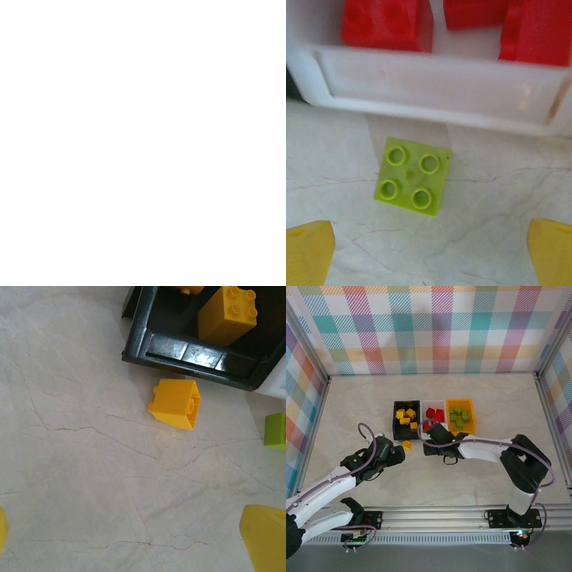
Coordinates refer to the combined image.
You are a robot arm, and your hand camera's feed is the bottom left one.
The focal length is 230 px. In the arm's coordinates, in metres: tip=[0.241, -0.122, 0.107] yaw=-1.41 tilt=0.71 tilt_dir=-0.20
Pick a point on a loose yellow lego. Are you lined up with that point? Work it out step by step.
Loose yellow lego: pixel (175, 403)
Spot straight below the gripper: (87, 499)
Offset right in the image ≈ 0.062 m
Offset up in the image ≈ 0.072 m
Image right, in the arm's axes = (cos(yaw), sin(yaw)) = (cos(-1.41), sin(-1.41)) = (0.160, -0.987)
Image up, in the arm's axes = (-sin(yaw), cos(yaw)) = (0.987, 0.160)
Move = offset right * image right + offset up * image up = 0.062 * (0.160, -0.987) + 0.072 * (0.987, 0.160) = (0.081, -0.050) m
Goal = tip + move = (0.241, -0.122) + (0.081, -0.050) = (0.322, -0.172) m
Distance to move = sqrt(0.081^2 + (-0.050)^2) = 0.095 m
Lined up (within 0.02 m)? 0.095 >= 0.02, so no
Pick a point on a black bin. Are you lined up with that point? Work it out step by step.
Black bin: pixel (196, 351)
Spot straight below the gripper: (87, 499)
Offset right in the image ≈ 0.072 m
Offset up in the image ≈ 0.109 m
Image right, in the arm's axes = (cos(yaw), sin(yaw)) = (cos(-1.41), sin(-1.41)) = (0.160, -0.987)
Image up, in the arm's axes = (-sin(yaw), cos(yaw)) = (0.987, 0.160)
Move = offset right * image right + offset up * image up = 0.072 * (0.160, -0.987) + 0.109 * (0.987, 0.160) = (0.119, -0.054) m
Goal = tip + move = (0.241, -0.122) + (0.119, -0.054) = (0.360, -0.176) m
Distance to move = sqrt(0.119^2 + (-0.054)^2) = 0.131 m
Lined up (within 0.02 m)? 0.131 >= 0.02, so no
